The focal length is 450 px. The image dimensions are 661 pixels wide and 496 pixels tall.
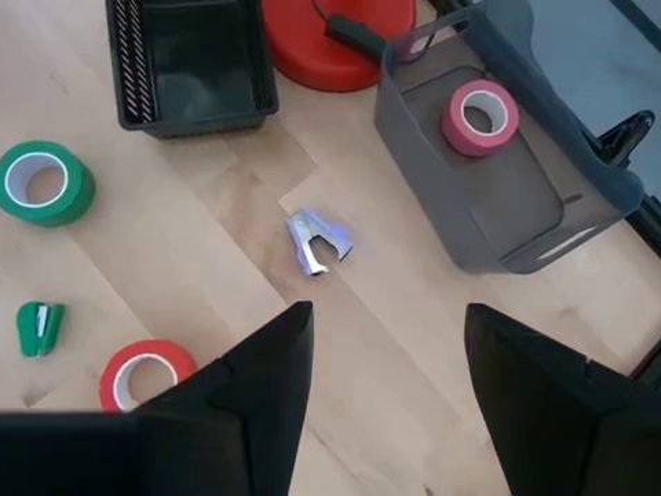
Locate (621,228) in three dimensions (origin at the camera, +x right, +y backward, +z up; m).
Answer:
(0.274, -0.405, 0.019)

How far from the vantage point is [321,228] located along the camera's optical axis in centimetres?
36.1

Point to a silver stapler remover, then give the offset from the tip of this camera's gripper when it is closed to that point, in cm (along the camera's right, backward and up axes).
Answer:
(310, 226), offset (-3.2, -25.3, 3.5)

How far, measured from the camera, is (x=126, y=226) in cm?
36.2

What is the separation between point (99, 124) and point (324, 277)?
0.732ft

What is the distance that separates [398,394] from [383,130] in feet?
0.724

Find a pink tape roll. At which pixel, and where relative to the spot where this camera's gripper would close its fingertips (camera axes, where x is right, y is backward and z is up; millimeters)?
[481, 117], offset (121, -289, 136)

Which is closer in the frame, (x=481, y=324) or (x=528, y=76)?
(x=481, y=324)

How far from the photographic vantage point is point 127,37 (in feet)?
1.149

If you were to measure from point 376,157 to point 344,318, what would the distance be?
0.144 m

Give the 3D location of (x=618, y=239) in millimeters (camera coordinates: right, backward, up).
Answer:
(270, -403, 8)

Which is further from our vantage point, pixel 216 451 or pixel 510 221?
pixel 510 221

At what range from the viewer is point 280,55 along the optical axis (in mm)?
382

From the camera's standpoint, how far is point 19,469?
3.5cm

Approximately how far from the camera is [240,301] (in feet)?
1.182

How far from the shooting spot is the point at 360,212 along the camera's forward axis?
384 mm

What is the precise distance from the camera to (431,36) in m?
0.360

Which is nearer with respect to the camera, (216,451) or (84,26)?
(216,451)

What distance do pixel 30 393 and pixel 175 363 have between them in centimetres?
10.8

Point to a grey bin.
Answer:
[519, 221]
